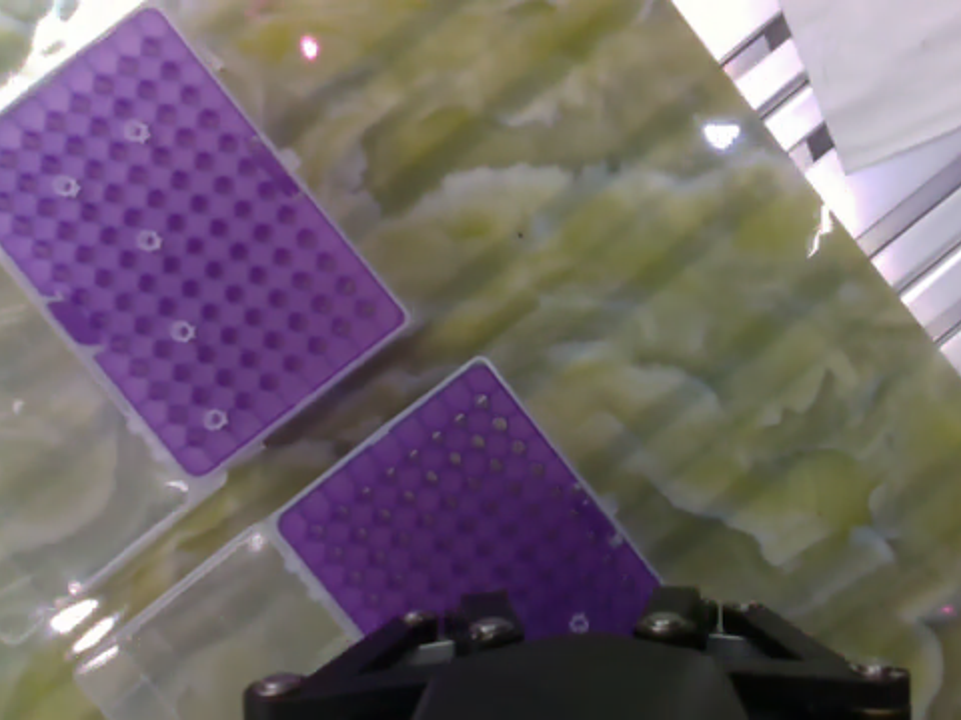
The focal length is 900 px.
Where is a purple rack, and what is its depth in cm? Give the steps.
Pixel: (177, 251)
Opposite edges: (41, 86), (302, 407)
Size in the image = sqrt((302 - 41)^2 + (407 - 86)^2) = 414 px
True size ≈ 12.1 cm
Depth = focal length * true size / size in the image = 900 * 12.1 / 414 = 26.3 cm
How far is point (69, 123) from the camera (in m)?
0.27
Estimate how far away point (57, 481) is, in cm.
31.2
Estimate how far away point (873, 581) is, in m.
0.33
